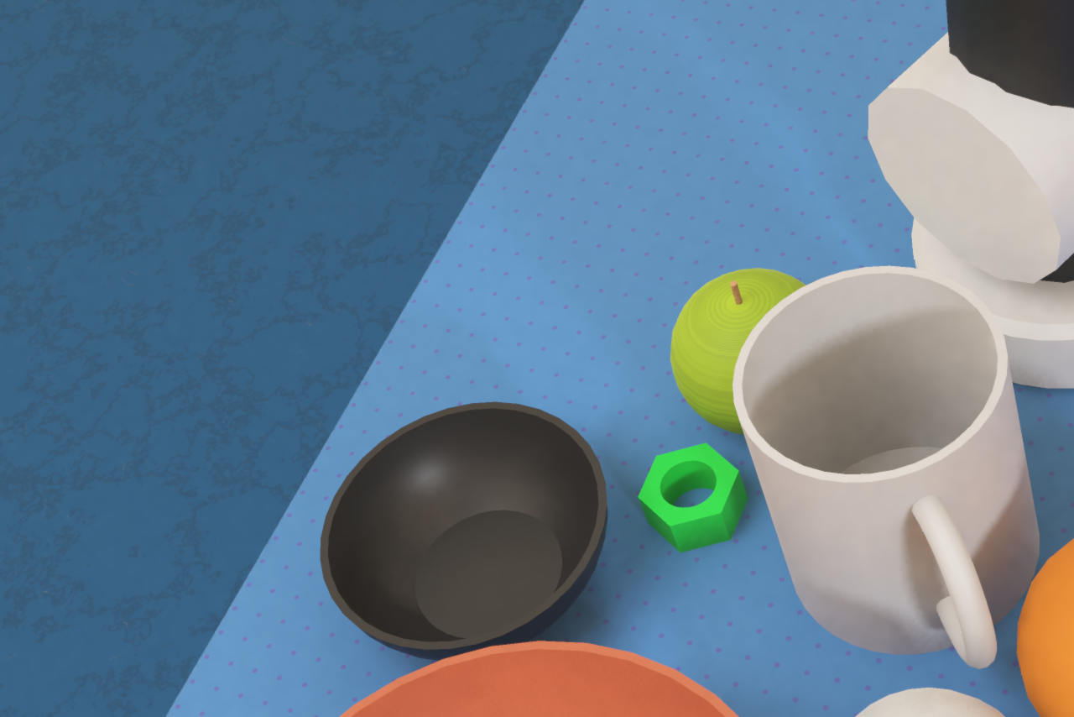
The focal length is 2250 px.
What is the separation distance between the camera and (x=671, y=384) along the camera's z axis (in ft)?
2.79

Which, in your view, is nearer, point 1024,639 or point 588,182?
point 1024,639

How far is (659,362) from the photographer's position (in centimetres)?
85.9

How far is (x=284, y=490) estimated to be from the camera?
6.202 ft

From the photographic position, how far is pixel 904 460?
0.80 metres

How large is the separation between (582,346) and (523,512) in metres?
0.08

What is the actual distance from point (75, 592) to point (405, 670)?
113.6 centimetres

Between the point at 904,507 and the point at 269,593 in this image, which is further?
the point at 269,593

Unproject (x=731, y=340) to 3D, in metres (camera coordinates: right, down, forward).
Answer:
(0.068, -0.006, 0.786)

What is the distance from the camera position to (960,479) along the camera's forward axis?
2.250 feet

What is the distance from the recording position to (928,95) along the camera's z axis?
727mm

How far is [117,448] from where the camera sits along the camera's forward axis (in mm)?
1973

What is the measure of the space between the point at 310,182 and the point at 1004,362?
1.49 meters

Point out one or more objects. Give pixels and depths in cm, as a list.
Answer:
- mug (883, 409): 78.1 cm

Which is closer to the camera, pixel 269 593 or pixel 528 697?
pixel 528 697

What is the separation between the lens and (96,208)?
7.165 feet

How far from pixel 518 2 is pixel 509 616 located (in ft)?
4.85

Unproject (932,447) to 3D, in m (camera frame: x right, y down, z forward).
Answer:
(0.140, 0.031, 0.795)
